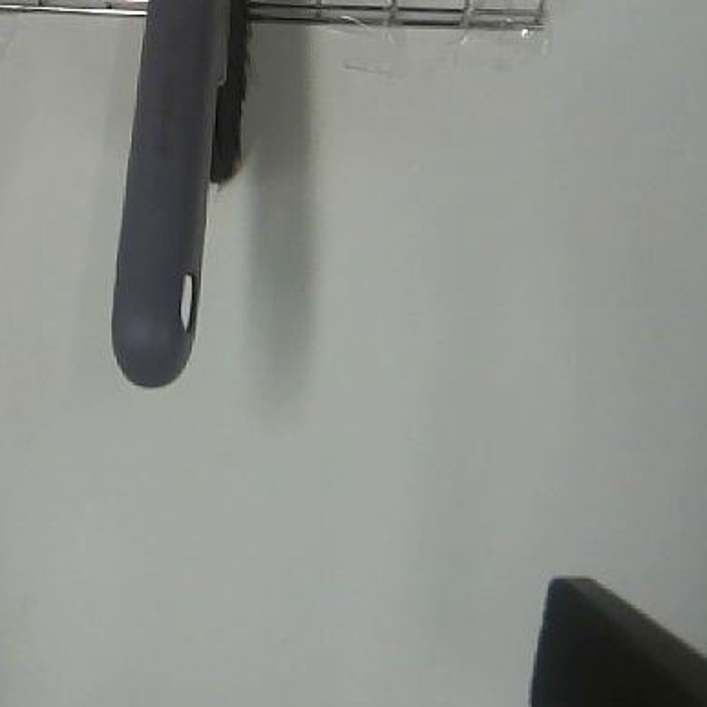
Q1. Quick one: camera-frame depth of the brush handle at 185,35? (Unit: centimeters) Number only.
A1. 33.9

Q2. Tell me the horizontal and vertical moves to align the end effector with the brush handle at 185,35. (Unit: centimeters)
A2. left by 2.3, then up by 7.9

